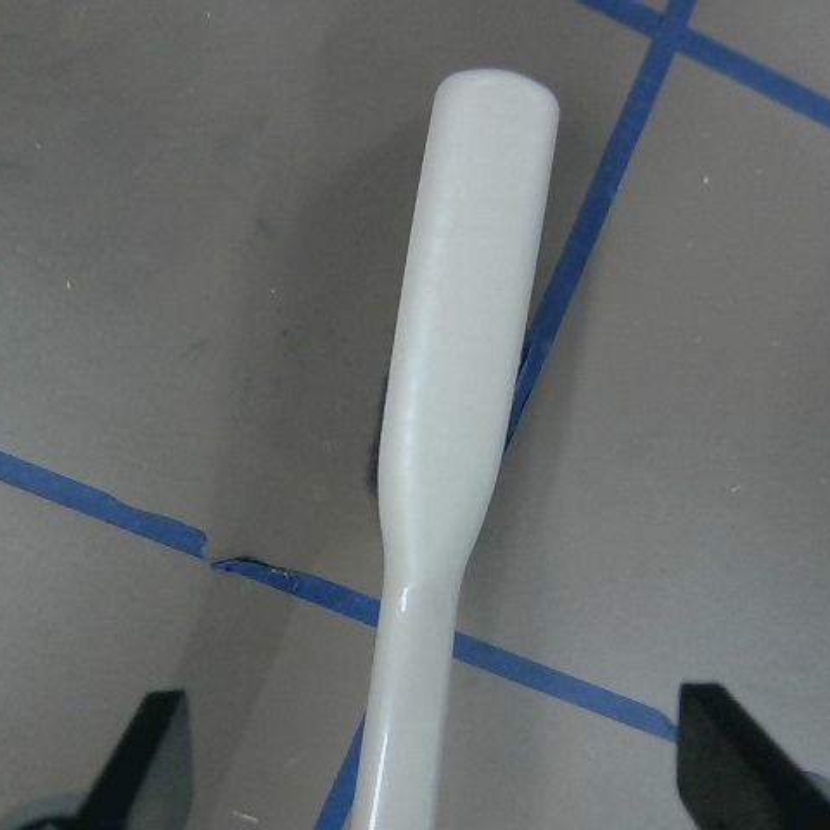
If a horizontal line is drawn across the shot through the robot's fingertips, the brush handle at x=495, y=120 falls above it.
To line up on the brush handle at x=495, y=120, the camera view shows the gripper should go up.
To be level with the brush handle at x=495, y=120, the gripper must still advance 9cm.
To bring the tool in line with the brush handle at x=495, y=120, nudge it right.
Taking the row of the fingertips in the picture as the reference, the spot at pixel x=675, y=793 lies below it.
